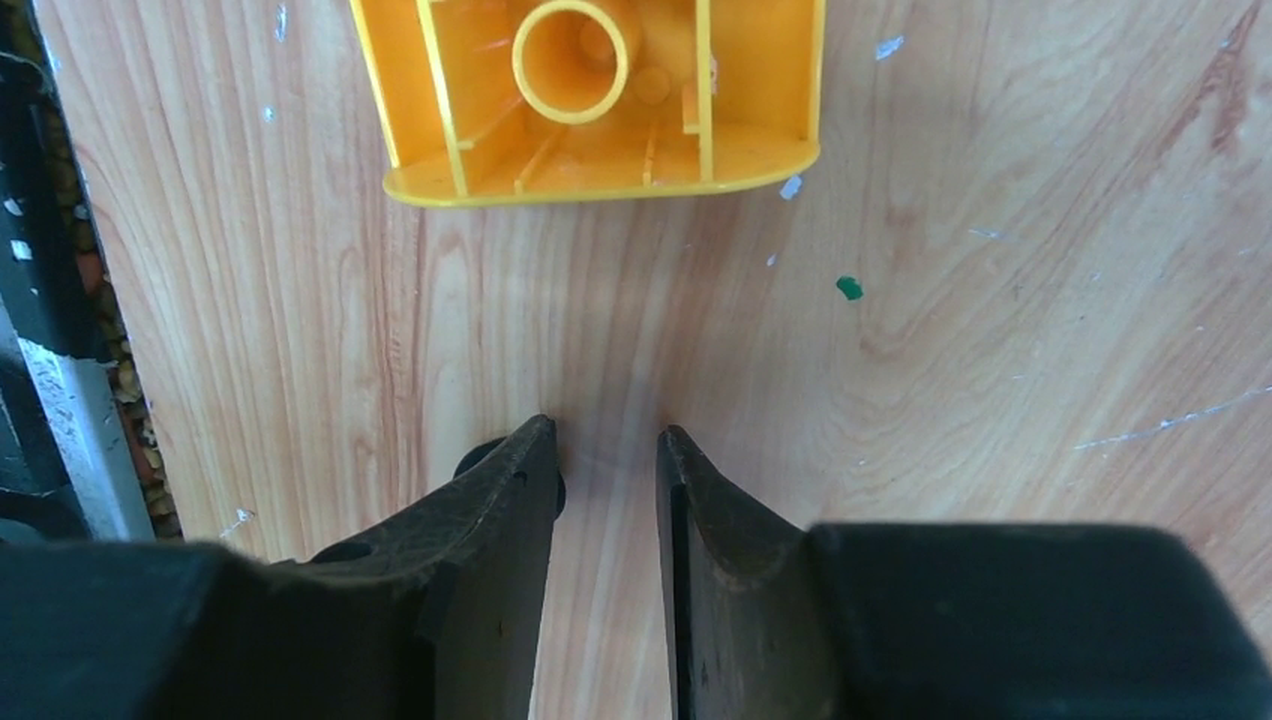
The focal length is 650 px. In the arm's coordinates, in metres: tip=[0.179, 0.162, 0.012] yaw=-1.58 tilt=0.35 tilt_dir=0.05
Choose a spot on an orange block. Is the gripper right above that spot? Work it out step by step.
Orange block: at (593, 98)
Where the gripper would land: (604, 430)
Error right in the image ≈ 0.004 m
Error up in the image ≈ 0.079 m
Image right, in the arm's axes = (cos(yaw), sin(yaw)) = (cos(-1.58), sin(-1.58)) = (-0.009, -1.000)
Image up, in the arm's axes = (-sin(yaw), cos(yaw)) = (1.000, -0.009)
Move = error right × image right + error up × image up = 0.004 × (-0.009, -1.000) + 0.079 × (1.000, -0.009) = (0.079, -0.005) m
Target = tip + move = (0.179, 0.162) + (0.079, -0.005) = (0.258, 0.157) m
Length of the move = √(0.079² + (-0.005)²) = 0.079 m
Lined up (within 0.02 m)? 0.079 ≥ 0.02, so no
